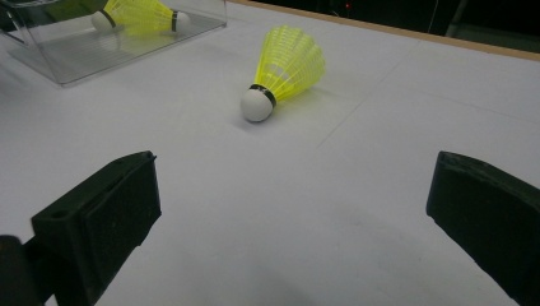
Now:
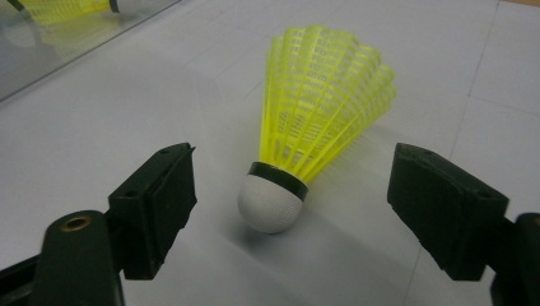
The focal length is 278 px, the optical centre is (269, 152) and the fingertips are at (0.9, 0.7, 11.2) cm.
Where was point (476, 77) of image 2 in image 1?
[390, 73]
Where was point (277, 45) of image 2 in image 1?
[266, 37]
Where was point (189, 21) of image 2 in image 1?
[219, 39]
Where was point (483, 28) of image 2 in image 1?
[405, 52]
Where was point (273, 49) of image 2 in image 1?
[264, 39]
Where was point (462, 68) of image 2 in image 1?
[383, 69]
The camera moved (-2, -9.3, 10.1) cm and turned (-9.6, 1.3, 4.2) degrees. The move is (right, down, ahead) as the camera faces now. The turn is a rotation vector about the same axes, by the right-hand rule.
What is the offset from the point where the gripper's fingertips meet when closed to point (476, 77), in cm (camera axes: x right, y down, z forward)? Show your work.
Same point in image 1: (390, 73)
Lens distortion: small
Without the rotation = (390, 73) rotated by (9.6, -1.3, -4.2) degrees = (382, 12)
Disparity in x = 382 - 476 = -94 px
Pixels from centre = 382 - 269 = 113 px
Depth = (focal length · move right - pixels from centre · move ahead) / disparity = (278 · (-2) - 113 · 10.1) / (-94) = (-556 - 1141.3) / (-94) = -1697.3 / (-94) = 18.1 cm
Right of the camera ≈ 13.7 cm
Down from the camera ≈ -5.0 cm
Offset = (right, down, depth) - fingertips = (13.7, -5.0, 18.1) - (0.9, 0.7, 11.2) = (12.8, -5.7, 6.9) cm
Between the fingers? no
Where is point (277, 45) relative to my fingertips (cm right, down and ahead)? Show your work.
Same point in image 1: (266, 37)
Lens distortion: small
Without the rotation = (266, 37) rotated by (9.6, -1.3, -4.2) degrees = (248, -21)
Disparity in y = -21 - 45 = -66 px
Pixels from centre = -21 - 152 = -173 px
Depth = (focal length · move down - pixels from centre · move ahead) / disparity = (278 · (-9.3) - (-173) · 10.1) / (-66) = (-2585.4 - (-1747.3)) / (-66) = -838.1 / (-66) = 12.7 cm
Right of the camera = (x - centre x) · depth / focal length = (277 - 269) · 12.7 / 278 = 0.4 cm
Down from the camera = (y - centre y) · depth / focal length = (45 - 152) · 12.7 / 278 = -4.9 cm
Offset = (right, down, depth) - fingertips = (0.4, -4.9, 12.7) - (0.9, 0.7, 11.2) = (-0.5, -5.6, 1.5) cm
Between the fingers? no
